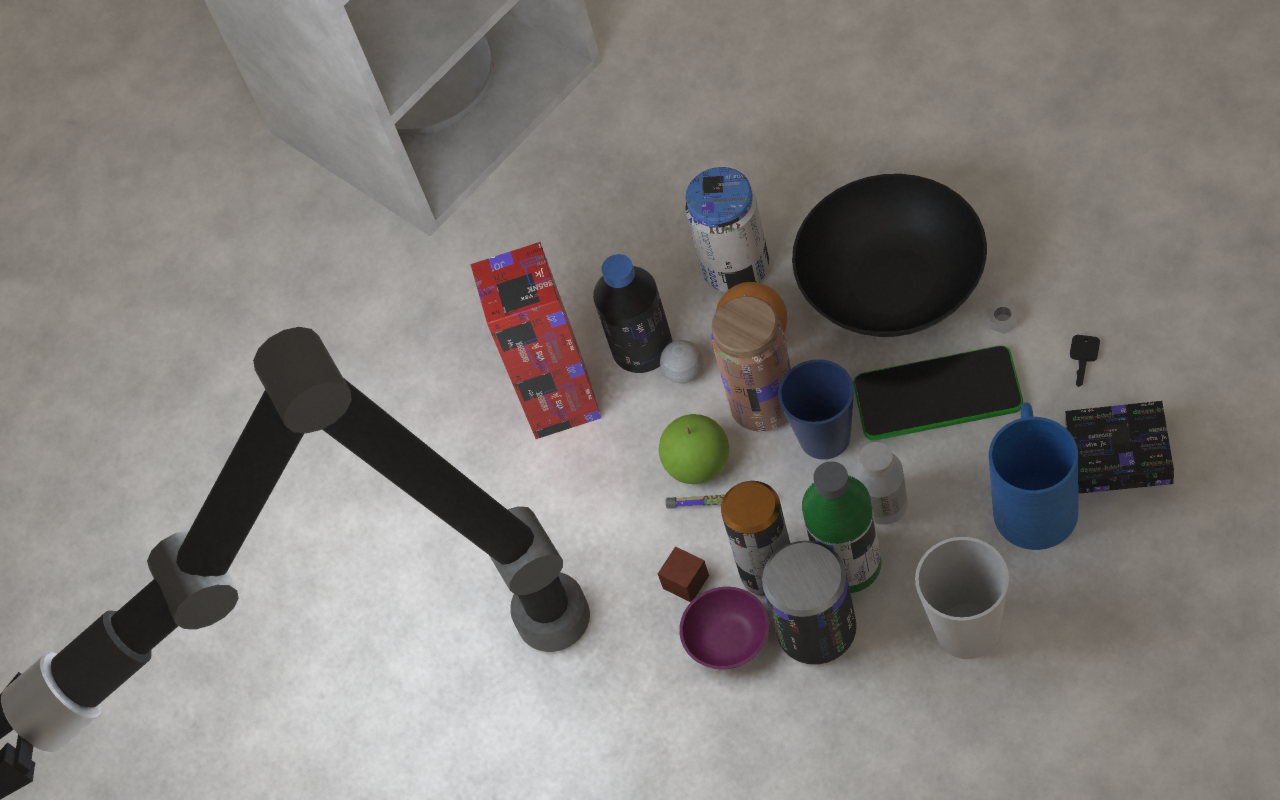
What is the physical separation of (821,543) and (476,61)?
754mm

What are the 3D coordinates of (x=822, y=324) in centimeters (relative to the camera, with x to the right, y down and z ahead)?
(18.1, -7.5, 222.1)

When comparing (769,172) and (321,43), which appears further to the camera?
(769,172)

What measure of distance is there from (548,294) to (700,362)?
0.717 feet

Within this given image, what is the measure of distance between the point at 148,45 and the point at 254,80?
26.3 centimetres

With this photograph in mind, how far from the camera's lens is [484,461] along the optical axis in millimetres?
2207

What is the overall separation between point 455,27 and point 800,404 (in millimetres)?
520

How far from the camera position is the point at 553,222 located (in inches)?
92.24

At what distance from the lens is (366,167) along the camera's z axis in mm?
2333

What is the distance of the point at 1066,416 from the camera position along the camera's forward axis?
209.2 centimetres

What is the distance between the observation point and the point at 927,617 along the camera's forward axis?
2040 mm

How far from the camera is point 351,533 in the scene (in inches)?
86.24

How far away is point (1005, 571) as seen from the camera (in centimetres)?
193.3

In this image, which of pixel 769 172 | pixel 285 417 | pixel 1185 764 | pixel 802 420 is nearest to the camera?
pixel 285 417

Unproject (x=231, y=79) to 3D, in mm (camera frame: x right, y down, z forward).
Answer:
(-460, -361, 2523)

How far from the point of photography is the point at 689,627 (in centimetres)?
205.7

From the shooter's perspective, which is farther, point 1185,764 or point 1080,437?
point 1080,437
